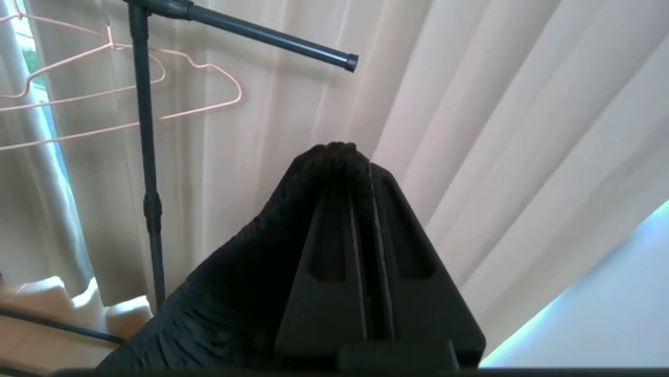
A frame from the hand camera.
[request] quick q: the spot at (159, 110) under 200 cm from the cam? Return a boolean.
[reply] true
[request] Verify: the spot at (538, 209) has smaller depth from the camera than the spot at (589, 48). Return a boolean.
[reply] false
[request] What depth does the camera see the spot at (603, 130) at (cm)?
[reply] 62.1
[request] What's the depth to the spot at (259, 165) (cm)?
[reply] 85.2
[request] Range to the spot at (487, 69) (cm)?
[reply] 59.0
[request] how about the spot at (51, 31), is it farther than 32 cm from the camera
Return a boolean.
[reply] true
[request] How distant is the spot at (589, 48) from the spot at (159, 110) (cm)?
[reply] 83.7
